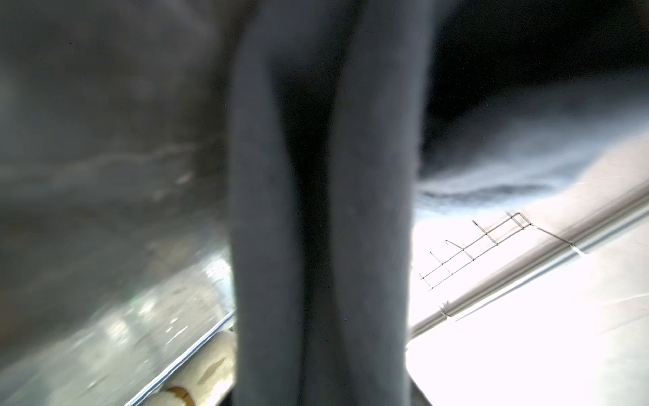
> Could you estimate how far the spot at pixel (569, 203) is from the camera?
~574 millimetres.
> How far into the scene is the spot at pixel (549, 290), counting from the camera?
~615 millimetres.
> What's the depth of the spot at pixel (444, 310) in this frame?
~734 millimetres.
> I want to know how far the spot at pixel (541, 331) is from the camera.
~638 millimetres.
